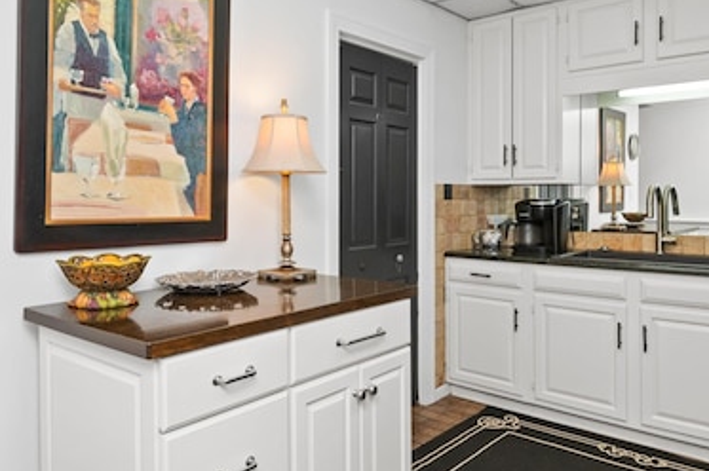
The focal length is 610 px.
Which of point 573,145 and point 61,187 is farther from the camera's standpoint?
point 573,145

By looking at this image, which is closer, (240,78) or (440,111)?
(240,78)

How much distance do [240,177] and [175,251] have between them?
0.44 m

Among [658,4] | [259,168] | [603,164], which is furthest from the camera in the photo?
[603,164]

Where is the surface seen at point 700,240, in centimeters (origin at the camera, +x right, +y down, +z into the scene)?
(195, 3, 345)

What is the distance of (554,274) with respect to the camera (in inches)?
132

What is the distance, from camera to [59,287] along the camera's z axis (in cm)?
195

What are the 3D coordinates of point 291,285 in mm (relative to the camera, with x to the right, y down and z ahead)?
(-236, 190, 2279)

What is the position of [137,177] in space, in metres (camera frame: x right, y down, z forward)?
(-0.76, -0.20, 2.12)

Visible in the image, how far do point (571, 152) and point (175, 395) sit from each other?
9.72ft

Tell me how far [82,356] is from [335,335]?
0.73 metres

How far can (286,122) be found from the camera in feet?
7.94

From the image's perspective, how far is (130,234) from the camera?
2103 millimetres

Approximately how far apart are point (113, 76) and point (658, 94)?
9.72 feet

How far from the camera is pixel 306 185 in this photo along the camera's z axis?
285 centimetres

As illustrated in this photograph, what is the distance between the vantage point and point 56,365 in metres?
1.78

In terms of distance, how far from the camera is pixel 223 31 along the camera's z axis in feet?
7.85

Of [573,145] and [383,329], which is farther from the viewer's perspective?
[573,145]

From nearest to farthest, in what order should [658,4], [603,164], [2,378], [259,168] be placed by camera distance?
[2,378]
[259,168]
[658,4]
[603,164]

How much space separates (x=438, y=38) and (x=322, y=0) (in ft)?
3.43

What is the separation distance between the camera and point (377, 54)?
10.9ft

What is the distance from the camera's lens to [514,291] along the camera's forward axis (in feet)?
11.6

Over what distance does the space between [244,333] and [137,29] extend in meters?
1.18
